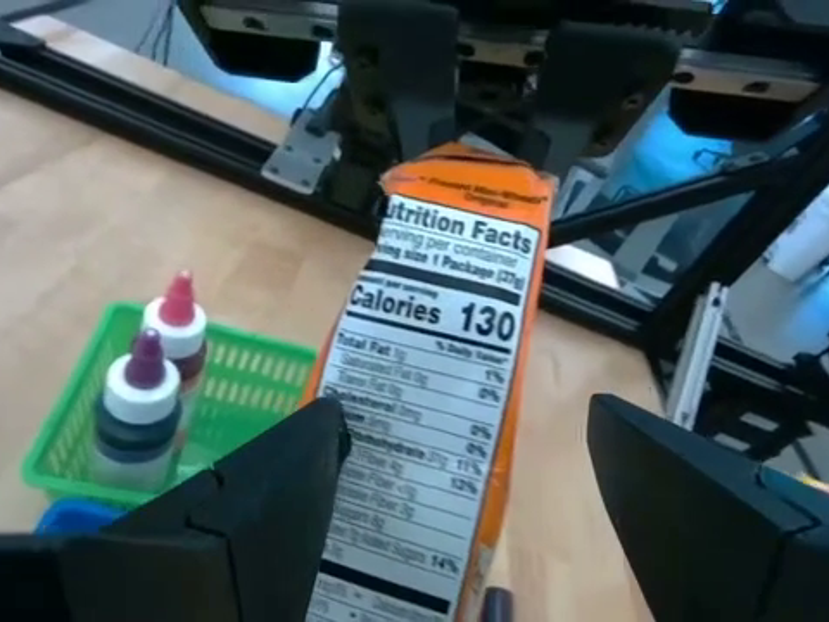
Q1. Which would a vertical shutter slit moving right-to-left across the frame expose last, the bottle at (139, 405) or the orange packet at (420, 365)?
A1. The bottle.

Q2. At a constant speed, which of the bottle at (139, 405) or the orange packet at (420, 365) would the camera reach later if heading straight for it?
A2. The bottle.

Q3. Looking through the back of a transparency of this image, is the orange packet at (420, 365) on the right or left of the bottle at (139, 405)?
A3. Left.

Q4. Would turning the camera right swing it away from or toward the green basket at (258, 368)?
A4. Away from.

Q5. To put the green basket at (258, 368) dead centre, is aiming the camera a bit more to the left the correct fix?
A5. Yes.

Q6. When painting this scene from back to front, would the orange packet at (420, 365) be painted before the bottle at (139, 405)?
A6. No.

